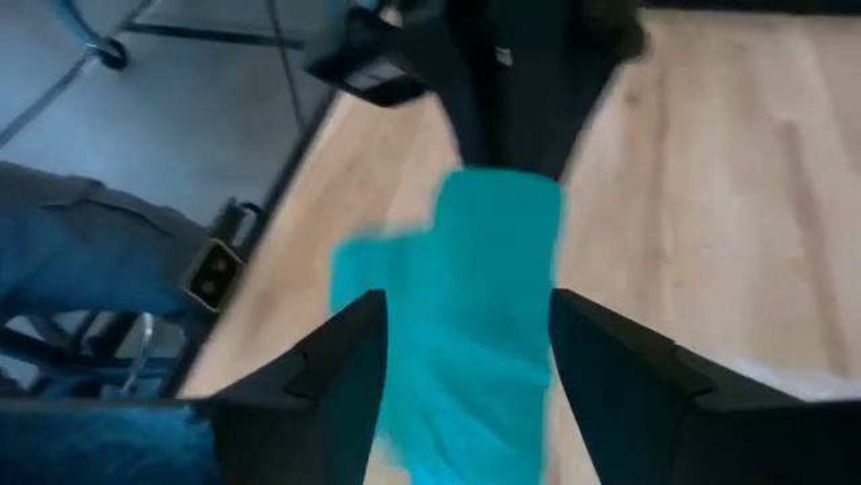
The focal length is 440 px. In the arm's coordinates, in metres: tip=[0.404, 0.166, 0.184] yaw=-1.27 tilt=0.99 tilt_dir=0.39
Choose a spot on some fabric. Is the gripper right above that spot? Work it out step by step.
Fabric: at (462, 271)
Going straight down, the gripper lands at: (486, 452)
Gap right in the picture ≈ -0.003 m
Gap up in the picture ≈ 0.025 m
Picture right, in the arm's axes = (cos(yaw), sin(yaw)) = (cos(-1.27), sin(-1.27)) = (0.296, -0.955)
Picture up, in the arm's axes = (-sin(yaw), cos(yaw)) = (0.955, 0.296)
Move = gap right · picture right + gap up · picture up = -0.003 · (0.296, -0.955) + 0.025 · (0.955, 0.296) = (0.023, 0.010) m
Goal = tip + move = (0.404, 0.166) + (0.023, 0.010) = (0.427, 0.176) m
Distance to move = √(0.023² + 0.010²) = 0.025 m
Lined up (within 0.02 m)? 0.025 ≥ 0.02, so no
